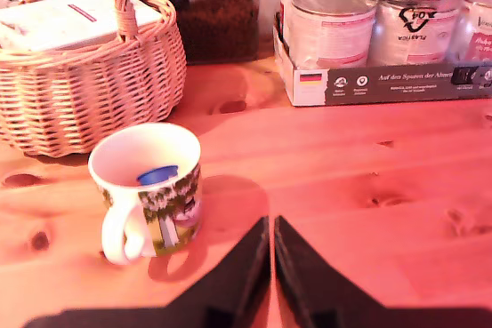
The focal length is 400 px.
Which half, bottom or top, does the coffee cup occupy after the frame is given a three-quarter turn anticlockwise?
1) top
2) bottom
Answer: 1
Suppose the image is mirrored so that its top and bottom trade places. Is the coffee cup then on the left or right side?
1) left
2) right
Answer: 1
